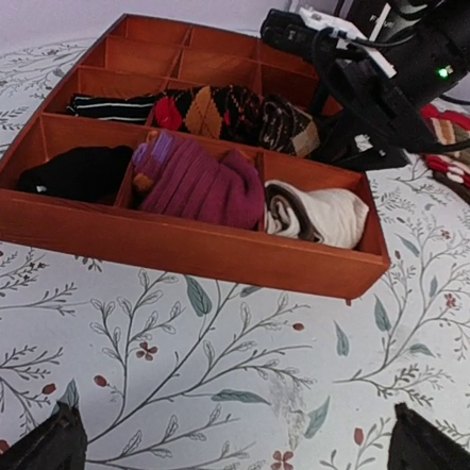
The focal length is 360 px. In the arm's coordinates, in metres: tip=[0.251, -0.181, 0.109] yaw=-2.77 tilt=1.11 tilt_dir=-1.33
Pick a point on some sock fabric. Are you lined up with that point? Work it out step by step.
Sock fabric: pixel (328, 217)
Where the gripper would land if lowered vertically: (188, 457)
Offset right in the picture ≈ 0.077 m
Offset up in the picture ≈ 0.145 m
Picture right, in the arm's axes = (cos(yaw), sin(yaw)) = (cos(-2.77), sin(-2.77)) = (-0.932, -0.363)
Picture up, in the arm's axes = (-sin(yaw), cos(yaw)) = (0.363, -0.932)
Move = offset right × picture right + offset up × picture up = 0.077 × (-0.932, -0.363) + 0.145 × (0.363, -0.932) = (-0.019, -0.163) m
Goal = tip + move = (0.251, -0.181) + (-0.019, -0.163) = (0.232, -0.344) m
Length of the move = √((-0.019)² + (-0.163)²) = 0.164 m
Lined up (within 0.02 m)? 0.164 ≥ 0.02, so no
